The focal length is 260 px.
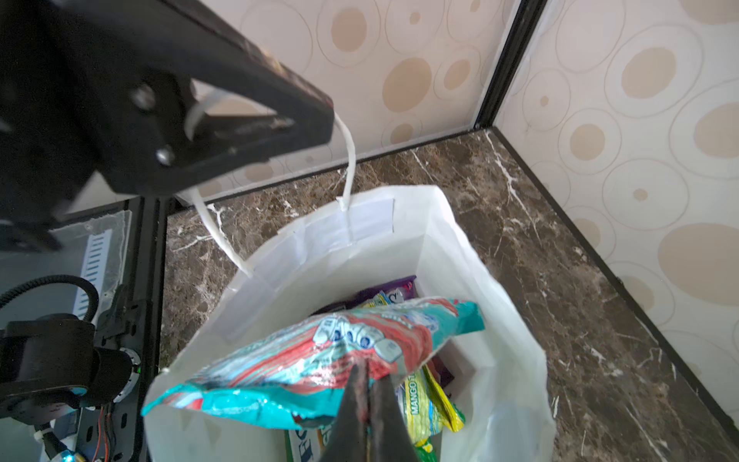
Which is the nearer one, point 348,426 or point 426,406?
point 348,426

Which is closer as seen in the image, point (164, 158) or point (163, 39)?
point (163, 39)

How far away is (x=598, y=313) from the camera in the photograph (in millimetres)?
401

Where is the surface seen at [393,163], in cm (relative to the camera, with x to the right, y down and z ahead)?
(5.2, -13.1, 55.2)

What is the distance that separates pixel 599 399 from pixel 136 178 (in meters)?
0.525

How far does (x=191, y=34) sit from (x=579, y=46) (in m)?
0.561

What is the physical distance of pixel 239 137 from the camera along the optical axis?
110mm

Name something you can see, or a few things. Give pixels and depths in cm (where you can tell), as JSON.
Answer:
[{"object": "teal pouch", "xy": [312, 360], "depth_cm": 9.2}, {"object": "cord handle", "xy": [351, 162]}]

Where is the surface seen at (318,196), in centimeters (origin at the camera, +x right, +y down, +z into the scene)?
(-10.0, -6.0, 51.3)

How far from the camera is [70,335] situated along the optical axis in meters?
0.275

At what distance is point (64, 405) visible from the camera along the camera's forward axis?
0.278 meters

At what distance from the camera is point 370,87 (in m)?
0.493

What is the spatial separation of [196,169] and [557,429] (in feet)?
1.537

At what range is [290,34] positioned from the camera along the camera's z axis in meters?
0.384

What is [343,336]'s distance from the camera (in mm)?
97

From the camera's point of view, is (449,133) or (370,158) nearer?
(370,158)

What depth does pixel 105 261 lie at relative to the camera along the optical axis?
1.472 feet

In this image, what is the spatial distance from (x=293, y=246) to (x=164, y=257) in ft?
1.386
